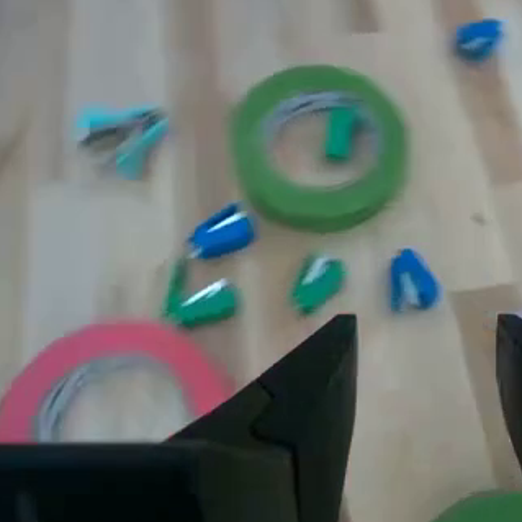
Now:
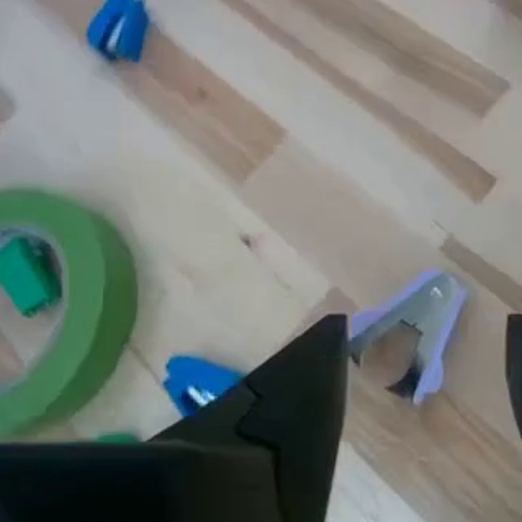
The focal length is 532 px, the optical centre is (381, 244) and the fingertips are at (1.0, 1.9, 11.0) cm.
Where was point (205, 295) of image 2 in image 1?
[435, 228]
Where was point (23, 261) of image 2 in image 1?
[349, 125]
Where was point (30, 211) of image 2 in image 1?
[371, 99]
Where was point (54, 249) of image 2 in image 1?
[370, 132]
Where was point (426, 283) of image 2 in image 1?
out of view
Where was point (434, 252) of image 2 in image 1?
out of view
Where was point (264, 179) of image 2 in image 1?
[510, 195]
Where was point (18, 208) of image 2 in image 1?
[365, 92]
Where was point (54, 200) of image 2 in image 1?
[386, 102]
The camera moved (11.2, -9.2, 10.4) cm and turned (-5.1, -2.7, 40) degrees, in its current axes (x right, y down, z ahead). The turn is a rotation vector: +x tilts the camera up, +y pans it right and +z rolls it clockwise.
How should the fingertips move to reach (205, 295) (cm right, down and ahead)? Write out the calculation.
In image 1: (435, 228)
Lens distortion: small
Without the rotation = (435, 228) rotated by (5.1, 2.7, -40) degrees = (420, 144)
Disparity in x = 420 - 205 = 215 px
Pixels from centre = 420 - 381 = 39 px
Depth = (focal length * move right - pixels from centre * move ahead) / disparity = (532 * 11.2 - 39 * 10.4) / 215 = (5958.4 - 405.6) / 215 = 5552.8 / 215 = 25.8 cm
Right of the camera = (x - centre x) * depth / focal length = (205 - 381) * 25.8 / 532 = -8.5 cm
Down from the camera = (y - centre y) * depth / focal length = (295 - 244) * 25.8 / 532 = 2.5 cm
From the fingertips = (right, down, depth) - fingertips = (-8.5, 2.5, 25.8) - (1.0, 1.9, 11.0) = (-9.5, 0.6, 14.8) cm
Is that point where the fingertips would close? no
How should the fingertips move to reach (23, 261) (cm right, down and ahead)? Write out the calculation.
In image 1: (349, 125)
Lens distortion: small
Without the rotation = (349, 125) rotated by (5.1, 2.7, -40) degrees = (286, 120)
Disparity in x = 286 - 23 = 263 px
Pixels from centre = 286 - 381 = -95 px
Depth = (focal length * move right - pixels from centre * move ahead) / disparity = (532 * 11.2 - (-95) * 10.4) / 263 = (5958.4 - (-988)) / 263 = 6946.4 / 263 = 26.4 cm
Right of the camera ~ -18.0 cm
Down from the camera ~ 0.8 cm
From the fingertips = (right, down, depth) - fingertips = (-18.0, 0.8, 26.4) - (1.0, 1.9, 11.0) = (-19.0, -1.1, 15.4) cm
Is that point where the fingertips would close? no
